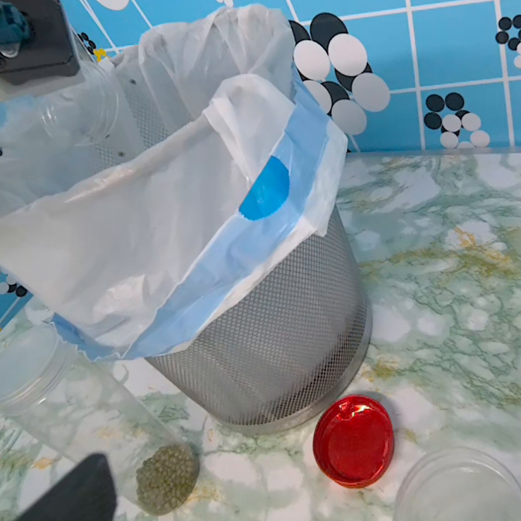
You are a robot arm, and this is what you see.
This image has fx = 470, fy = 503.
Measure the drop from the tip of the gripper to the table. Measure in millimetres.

The tips are 267 mm up.

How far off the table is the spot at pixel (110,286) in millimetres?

Its height is 219 mm.

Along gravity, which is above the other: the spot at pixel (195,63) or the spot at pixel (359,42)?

It's the spot at pixel (195,63).

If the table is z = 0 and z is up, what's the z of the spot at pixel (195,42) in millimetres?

It's 258 mm up.

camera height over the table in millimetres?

The camera is at 361 mm.

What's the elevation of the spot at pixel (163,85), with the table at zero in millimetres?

Its height is 236 mm.

